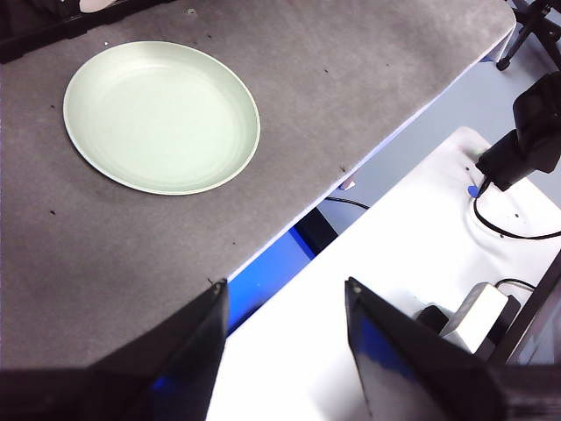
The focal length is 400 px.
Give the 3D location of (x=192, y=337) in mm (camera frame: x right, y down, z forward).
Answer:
(-22, 30, 93)

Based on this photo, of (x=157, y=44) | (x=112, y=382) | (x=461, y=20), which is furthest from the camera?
(x=461, y=20)

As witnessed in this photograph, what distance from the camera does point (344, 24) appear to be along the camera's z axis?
62.1cm

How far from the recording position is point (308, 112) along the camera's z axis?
1.713ft

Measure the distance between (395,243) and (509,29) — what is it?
556 millimetres

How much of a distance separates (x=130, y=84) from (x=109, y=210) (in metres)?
0.153

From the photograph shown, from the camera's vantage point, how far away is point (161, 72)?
0.468 meters

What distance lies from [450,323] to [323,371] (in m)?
0.132

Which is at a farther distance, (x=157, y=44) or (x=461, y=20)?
(x=461, y=20)

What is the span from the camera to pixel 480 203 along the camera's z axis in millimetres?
557

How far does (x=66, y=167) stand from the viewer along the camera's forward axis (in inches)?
15.55

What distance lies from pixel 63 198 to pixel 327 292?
0.922 feet

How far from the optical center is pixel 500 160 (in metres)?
0.550

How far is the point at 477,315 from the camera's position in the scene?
0.340 meters

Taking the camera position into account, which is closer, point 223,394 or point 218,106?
point 223,394

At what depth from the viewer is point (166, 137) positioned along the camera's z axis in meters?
0.436

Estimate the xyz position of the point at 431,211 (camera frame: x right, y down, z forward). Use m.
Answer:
(0.190, 0.001, 0.525)
